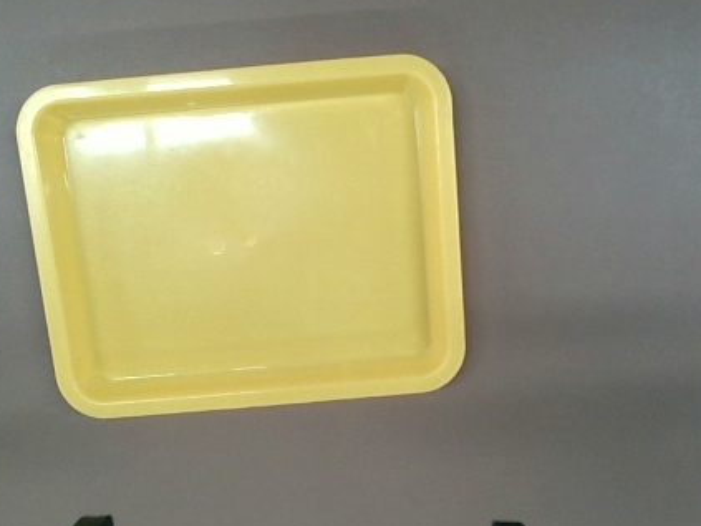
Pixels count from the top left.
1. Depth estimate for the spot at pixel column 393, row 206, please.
53 cm
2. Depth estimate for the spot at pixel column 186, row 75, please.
50 cm
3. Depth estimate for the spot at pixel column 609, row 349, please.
54 cm
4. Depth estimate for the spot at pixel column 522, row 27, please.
51 cm
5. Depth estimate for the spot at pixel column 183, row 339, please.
54 cm
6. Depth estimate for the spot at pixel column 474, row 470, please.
55 cm
